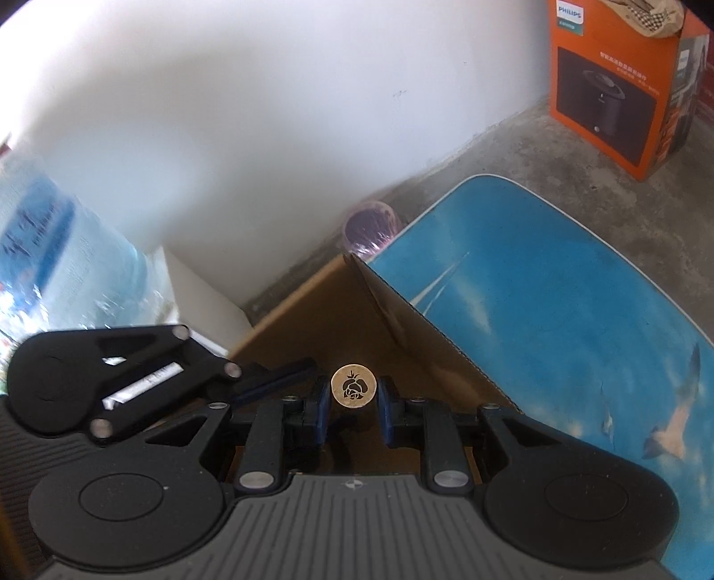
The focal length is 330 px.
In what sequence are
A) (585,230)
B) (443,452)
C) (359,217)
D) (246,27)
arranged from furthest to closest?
1. (359,217)
2. (246,27)
3. (585,230)
4. (443,452)

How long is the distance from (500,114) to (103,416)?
122.6cm

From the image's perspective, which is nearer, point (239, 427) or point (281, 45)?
point (239, 427)

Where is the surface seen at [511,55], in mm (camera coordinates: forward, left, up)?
(734, -488, 775)

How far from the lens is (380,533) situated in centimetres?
4.4

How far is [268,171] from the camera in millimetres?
714

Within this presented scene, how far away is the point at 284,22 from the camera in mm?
462

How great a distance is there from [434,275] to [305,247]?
72.8 centimetres

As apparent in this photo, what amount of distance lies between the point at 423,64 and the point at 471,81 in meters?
0.200

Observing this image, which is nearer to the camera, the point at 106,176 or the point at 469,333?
the point at 469,333

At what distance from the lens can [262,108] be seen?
58.8cm

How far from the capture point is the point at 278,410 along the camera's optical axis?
0.087 meters

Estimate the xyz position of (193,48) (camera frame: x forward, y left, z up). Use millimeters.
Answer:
(420, 291, 467)

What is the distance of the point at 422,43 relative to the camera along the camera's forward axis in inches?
24.39

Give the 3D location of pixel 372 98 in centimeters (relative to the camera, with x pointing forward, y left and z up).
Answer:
(69.4, -4.5, 49.8)

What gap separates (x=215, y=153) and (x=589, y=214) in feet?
3.127

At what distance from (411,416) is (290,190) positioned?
780mm

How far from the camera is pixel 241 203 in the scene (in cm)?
73.5

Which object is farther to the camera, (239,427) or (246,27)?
(246,27)

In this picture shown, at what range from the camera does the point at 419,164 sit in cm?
93.6

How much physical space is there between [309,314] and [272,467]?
0.408 feet

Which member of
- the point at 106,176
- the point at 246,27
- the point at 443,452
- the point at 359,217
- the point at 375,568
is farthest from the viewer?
the point at 359,217

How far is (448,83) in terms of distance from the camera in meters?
0.747
